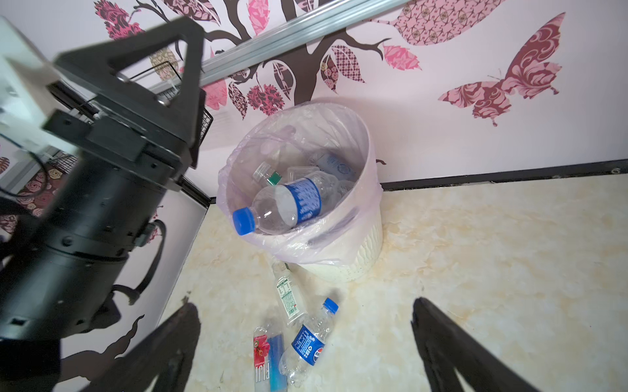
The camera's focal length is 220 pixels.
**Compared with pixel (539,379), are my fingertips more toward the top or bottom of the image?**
Top

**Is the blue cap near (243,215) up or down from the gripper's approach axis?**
Down

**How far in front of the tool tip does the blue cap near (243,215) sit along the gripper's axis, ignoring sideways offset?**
19.2 centimetres

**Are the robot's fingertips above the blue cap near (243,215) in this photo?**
No

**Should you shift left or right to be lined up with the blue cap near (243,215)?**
Left

